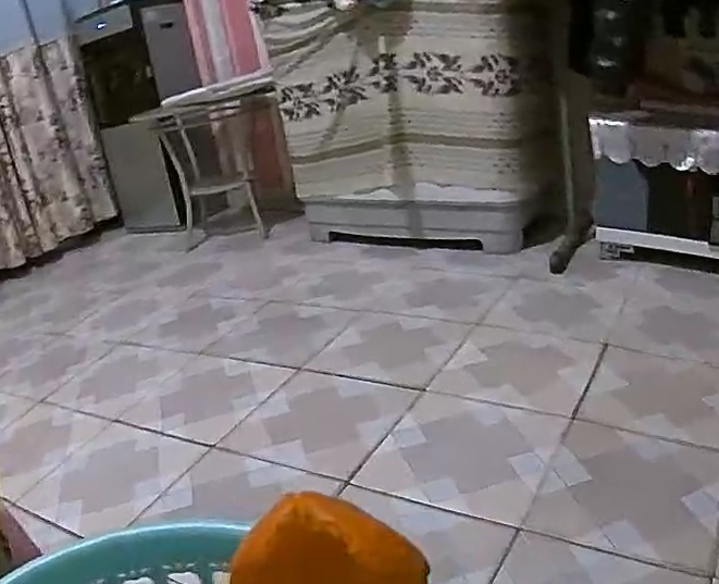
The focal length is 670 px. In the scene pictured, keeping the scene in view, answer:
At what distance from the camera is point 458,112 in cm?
181.9

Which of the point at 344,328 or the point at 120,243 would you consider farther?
the point at 120,243

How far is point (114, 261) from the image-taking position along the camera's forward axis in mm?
2532

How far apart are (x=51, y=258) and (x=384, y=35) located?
1850mm

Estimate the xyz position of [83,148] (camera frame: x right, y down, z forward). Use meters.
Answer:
(-1.223, -0.707, 2.837)

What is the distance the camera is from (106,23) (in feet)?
8.249

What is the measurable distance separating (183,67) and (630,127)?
1.822 meters

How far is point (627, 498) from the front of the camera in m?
0.946

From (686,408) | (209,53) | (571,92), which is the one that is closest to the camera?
(686,408)

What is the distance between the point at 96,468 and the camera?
1.227 meters

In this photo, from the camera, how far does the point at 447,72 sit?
1787mm

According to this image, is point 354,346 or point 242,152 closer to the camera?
point 354,346

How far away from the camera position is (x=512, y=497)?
98.8 centimetres

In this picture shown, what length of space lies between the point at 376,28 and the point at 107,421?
1271mm

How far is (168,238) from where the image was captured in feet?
8.760

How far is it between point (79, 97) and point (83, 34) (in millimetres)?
319

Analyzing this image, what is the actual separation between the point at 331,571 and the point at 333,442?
111.8cm

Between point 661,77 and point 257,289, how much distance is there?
4.600 ft

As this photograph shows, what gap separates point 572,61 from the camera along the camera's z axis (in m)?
1.832

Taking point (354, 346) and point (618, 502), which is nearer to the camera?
point (618, 502)

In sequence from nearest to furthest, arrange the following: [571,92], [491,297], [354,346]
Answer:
[354,346], [491,297], [571,92]

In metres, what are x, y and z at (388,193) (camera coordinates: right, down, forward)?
(0.089, -0.303, 2.027)

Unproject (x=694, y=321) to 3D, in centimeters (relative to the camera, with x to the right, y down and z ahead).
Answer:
(78.6, 3.2, 144.7)
